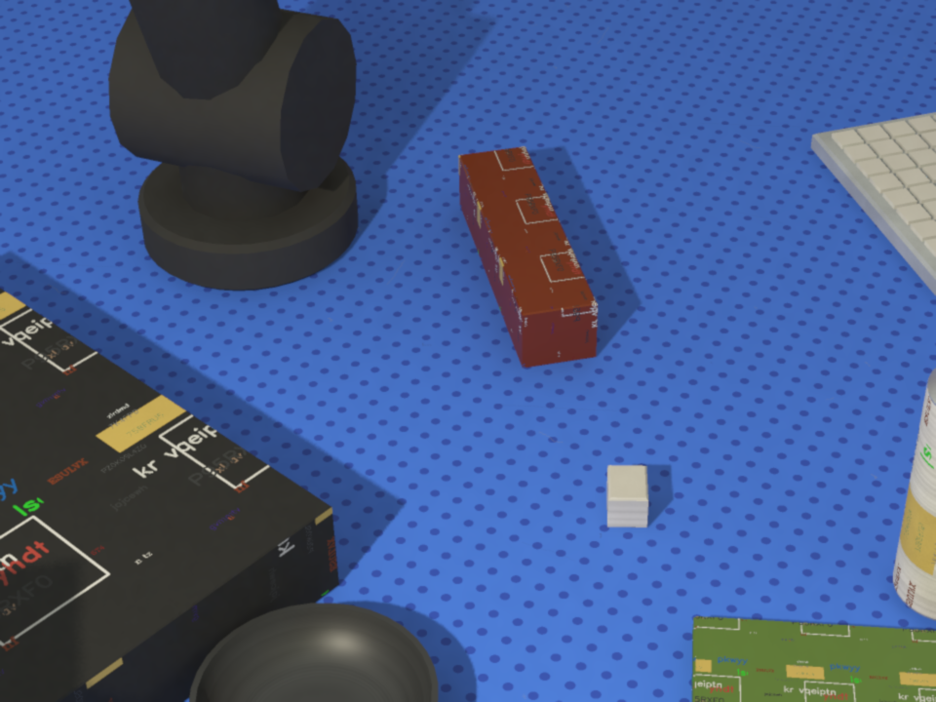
Tell me how far into the scene pixel (132, 468) sits, measured from the camera.

89.8cm

Tell me how far into the scene the block at (627, 496) sits, measured from the camera.

92.5cm

Tell me how far into the scene pixel (58, 599) sits, measured from the camera.

82.8cm

Tell me how far into the scene the box at (527, 258) sits, measured from the camera.

106.1cm

Tell me how far into the scene pixel (558, 143) sits, measured from the camera.

123.7cm

